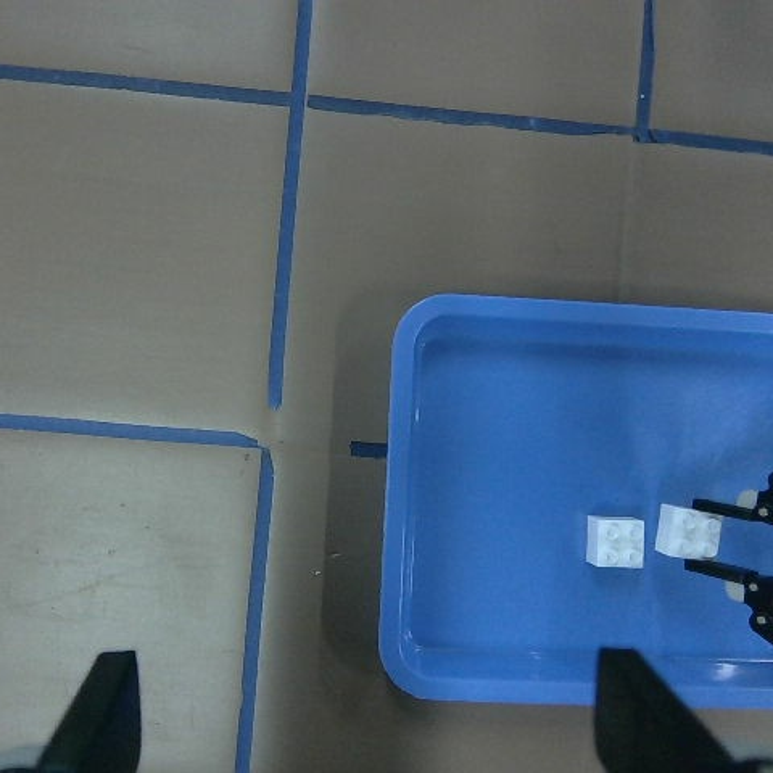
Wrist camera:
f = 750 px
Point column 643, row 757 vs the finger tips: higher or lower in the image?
lower
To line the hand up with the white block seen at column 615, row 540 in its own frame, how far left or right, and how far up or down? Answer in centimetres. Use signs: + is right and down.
(19.1, 8.4)
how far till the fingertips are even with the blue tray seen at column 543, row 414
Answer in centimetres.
37.3
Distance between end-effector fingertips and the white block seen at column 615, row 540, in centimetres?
40.1
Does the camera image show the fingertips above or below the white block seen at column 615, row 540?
below
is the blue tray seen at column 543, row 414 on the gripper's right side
yes
